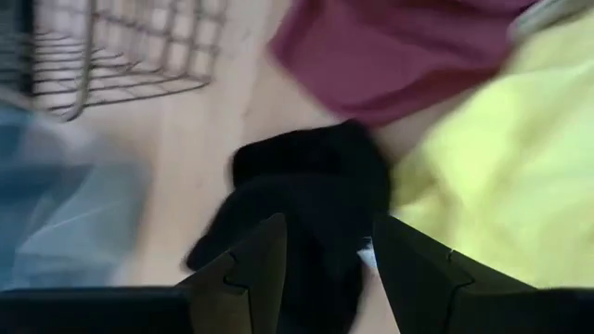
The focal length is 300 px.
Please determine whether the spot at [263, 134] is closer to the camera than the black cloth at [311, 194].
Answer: no
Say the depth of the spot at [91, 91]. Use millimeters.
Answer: 331 millimeters
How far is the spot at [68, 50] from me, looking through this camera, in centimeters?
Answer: 33.6 centimeters
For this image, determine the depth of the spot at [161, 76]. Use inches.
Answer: 11.2 inches
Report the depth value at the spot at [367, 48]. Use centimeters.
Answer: 19.3 centimeters
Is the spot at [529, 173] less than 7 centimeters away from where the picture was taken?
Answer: no
